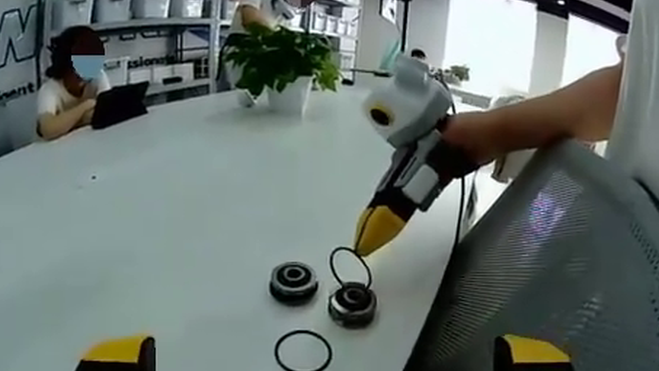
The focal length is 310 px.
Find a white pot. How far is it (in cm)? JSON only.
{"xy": [288, 102], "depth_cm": 93.5}
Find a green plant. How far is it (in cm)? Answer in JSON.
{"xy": [278, 57], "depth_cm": 83.8}
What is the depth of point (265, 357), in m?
0.21
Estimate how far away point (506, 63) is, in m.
4.53
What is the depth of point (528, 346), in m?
0.09
